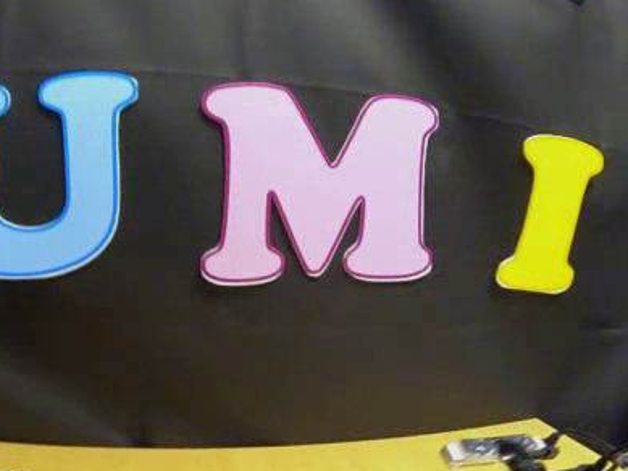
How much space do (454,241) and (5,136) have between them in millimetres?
672

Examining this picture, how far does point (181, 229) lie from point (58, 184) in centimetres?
17.9

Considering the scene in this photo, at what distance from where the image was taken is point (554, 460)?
0.757m

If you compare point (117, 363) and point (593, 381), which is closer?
point (117, 363)

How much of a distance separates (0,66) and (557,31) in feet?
3.018

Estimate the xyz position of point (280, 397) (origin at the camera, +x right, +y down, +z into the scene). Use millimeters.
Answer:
(-45, 283, 763)

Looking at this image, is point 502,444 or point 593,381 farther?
point 593,381

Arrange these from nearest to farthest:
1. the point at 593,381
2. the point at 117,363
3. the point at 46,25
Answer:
the point at 46,25
the point at 117,363
the point at 593,381

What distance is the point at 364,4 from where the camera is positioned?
719mm

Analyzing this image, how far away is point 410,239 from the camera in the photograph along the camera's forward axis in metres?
0.772

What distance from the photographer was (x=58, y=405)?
687 millimetres

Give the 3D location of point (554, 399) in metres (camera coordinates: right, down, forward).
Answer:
(0.510, 0.341, 0.924)

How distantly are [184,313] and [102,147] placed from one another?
0.284 metres

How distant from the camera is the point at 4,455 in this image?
60.9cm

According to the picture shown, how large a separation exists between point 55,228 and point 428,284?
0.555 metres

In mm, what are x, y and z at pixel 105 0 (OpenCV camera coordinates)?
(-256, -380, 607)

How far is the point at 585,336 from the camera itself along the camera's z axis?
2.995 feet

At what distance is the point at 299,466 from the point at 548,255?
573mm

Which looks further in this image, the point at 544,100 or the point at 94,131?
the point at 544,100

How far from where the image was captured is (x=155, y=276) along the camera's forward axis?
0.674 metres

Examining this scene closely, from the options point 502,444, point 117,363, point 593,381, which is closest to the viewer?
point 117,363

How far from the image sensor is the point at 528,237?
2.708 ft

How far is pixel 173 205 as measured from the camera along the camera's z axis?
0.667 m
